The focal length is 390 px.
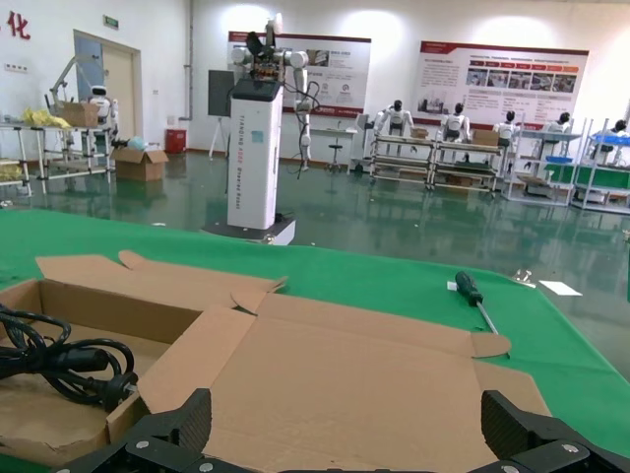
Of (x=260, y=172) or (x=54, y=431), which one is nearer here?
(x=54, y=431)

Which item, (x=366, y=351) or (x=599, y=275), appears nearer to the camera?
(x=366, y=351)

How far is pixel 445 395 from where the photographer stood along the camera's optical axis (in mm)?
366

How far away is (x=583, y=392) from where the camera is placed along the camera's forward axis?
443mm

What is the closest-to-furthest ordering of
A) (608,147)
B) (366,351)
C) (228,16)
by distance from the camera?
(366,351) → (608,147) → (228,16)

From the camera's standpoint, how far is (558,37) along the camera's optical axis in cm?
560.3

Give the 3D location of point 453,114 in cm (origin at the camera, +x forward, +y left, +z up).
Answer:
(588.0, -208.5, 189.8)

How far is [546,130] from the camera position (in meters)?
5.663

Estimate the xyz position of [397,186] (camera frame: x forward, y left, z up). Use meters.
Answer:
(5.823, -1.207, 0.784)

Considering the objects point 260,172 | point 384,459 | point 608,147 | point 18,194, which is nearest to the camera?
point 384,459

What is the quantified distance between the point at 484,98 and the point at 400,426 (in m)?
6.617

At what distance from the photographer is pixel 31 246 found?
717 millimetres

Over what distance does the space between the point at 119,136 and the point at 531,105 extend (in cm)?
621.5

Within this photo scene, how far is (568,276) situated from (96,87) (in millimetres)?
5669

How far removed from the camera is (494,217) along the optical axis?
4.615 m

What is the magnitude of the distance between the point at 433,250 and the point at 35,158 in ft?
14.508

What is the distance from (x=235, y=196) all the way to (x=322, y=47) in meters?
4.531

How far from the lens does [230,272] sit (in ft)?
2.272

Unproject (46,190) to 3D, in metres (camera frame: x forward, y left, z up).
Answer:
(4.142, 2.935, 0.522)

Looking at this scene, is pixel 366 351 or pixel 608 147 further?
pixel 608 147

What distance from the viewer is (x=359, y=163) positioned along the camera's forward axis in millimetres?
6399

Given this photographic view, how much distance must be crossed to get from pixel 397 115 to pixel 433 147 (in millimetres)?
747

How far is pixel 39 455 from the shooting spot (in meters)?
0.269
